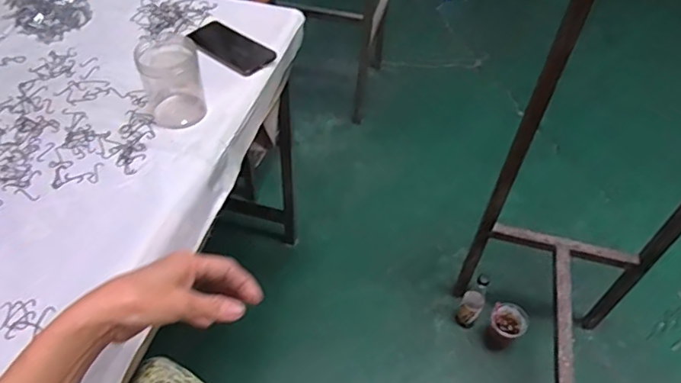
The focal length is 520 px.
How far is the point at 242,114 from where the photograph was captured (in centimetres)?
87.1

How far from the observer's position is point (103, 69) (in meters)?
0.924

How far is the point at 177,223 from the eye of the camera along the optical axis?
27.98 inches

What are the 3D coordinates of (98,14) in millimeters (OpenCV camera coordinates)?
(-492, -360, 1056)

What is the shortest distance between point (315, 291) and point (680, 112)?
1836 millimetres

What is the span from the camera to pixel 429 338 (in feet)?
4.855

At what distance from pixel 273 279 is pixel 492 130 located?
3.241ft

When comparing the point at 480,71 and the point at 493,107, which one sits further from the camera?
the point at 480,71

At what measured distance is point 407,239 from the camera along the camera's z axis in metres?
1.698

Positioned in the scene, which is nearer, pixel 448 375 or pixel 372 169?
pixel 448 375

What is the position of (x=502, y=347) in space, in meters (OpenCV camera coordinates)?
(0.453, 0.436, 1.452)

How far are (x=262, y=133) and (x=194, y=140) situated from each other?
21.8 centimetres

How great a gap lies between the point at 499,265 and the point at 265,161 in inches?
32.78

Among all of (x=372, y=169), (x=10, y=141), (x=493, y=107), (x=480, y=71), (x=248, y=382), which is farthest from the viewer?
(x=480, y=71)

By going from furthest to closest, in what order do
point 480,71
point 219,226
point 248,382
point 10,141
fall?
point 480,71 → point 219,226 → point 248,382 → point 10,141

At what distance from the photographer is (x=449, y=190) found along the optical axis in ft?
5.835

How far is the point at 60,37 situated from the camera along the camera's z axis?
3.207 ft

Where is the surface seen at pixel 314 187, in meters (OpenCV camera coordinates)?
(-0.094, -0.015, 1.854)

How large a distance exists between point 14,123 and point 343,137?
129.8cm

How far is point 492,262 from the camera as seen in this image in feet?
5.355

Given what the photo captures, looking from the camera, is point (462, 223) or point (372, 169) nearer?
point (462, 223)

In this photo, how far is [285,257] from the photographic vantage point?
1.621m

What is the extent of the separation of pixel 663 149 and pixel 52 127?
2167mm
